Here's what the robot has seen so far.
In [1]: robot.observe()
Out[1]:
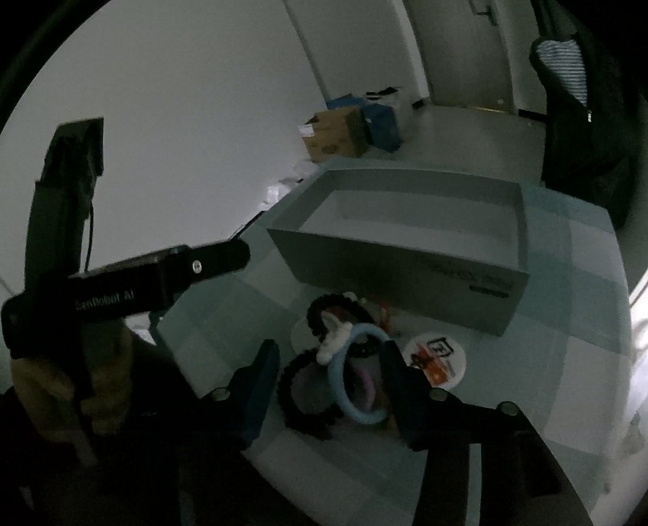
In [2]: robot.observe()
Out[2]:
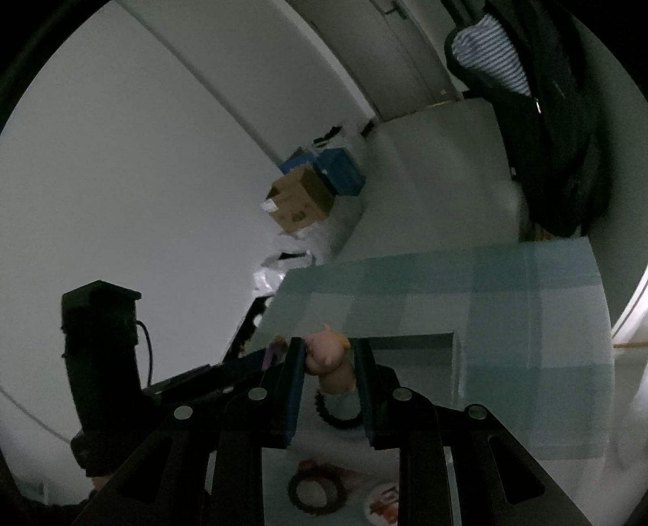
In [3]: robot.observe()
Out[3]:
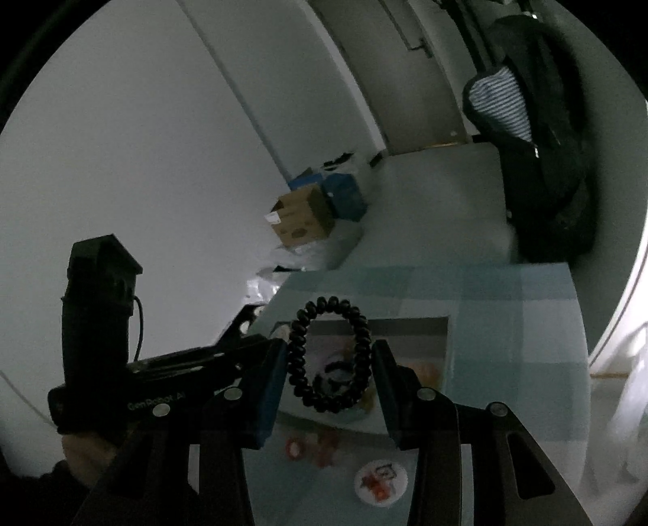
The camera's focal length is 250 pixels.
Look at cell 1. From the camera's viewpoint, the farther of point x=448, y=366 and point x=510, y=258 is point x=510, y=258.
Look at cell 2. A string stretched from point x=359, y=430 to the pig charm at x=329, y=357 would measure 125mm.
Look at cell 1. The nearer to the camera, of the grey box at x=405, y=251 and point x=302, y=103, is the grey box at x=405, y=251.
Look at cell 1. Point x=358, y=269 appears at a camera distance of 161mm.
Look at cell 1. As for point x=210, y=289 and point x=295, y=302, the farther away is point x=210, y=289.
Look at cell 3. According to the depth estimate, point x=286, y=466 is 184mm from the camera.
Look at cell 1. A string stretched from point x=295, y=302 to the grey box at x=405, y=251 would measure 111mm.
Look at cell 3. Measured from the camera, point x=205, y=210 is 963mm away.
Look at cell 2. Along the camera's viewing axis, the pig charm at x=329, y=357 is 105mm out.
